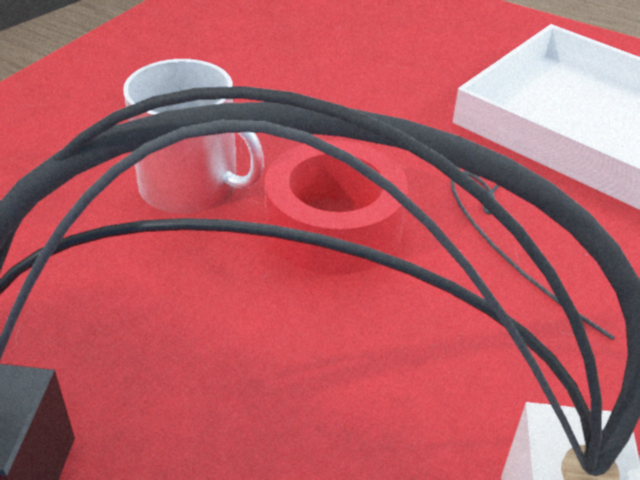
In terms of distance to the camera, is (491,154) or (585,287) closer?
(491,154)

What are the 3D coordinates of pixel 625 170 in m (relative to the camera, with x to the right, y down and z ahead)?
(0.263, -0.060, 0.698)

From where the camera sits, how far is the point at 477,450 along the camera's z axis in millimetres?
520

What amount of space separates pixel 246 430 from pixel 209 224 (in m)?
0.188

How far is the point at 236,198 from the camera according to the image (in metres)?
0.702

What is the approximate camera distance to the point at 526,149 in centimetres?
75.7

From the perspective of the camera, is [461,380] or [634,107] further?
[634,107]

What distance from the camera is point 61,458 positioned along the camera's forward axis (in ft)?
1.622

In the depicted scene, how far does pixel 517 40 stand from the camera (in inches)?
36.61

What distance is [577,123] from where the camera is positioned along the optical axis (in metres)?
0.800

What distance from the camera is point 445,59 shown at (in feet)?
2.927

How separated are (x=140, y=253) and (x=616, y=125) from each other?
478 mm

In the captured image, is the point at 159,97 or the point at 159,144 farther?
the point at 159,97

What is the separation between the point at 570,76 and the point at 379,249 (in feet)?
1.214

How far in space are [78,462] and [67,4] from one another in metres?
2.771

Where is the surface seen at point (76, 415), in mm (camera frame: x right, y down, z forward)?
(-159, 115, 531)

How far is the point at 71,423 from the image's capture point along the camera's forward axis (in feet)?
1.725
